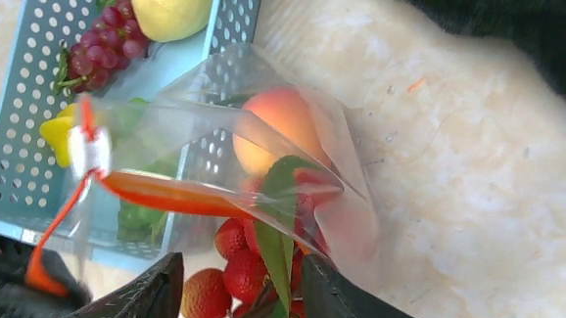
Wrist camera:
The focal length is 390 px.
Operator: Swinging the camera left or right would put the light blue basket at x=21, y=199 closer to the centre of view. Which is it?
Robot: left
Operator: Is the horizontal gap from the light blue basket at x=21, y=199 to the left edge bigger than half the image width?
Robot: no
